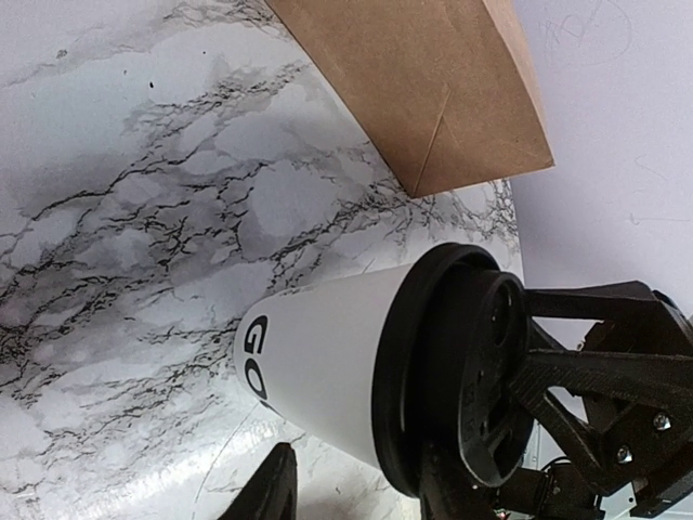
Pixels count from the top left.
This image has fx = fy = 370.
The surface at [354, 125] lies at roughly 247 millimetres from the camera.
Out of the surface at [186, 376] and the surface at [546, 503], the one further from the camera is the surface at [546, 503].
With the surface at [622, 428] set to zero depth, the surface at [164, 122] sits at 43 millimetres.
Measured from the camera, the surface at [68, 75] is 113 millimetres away.
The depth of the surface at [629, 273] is 441 millimetres.
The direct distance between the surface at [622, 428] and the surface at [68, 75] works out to 275 millimetres.
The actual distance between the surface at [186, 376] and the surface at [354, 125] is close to 195 millimetres.
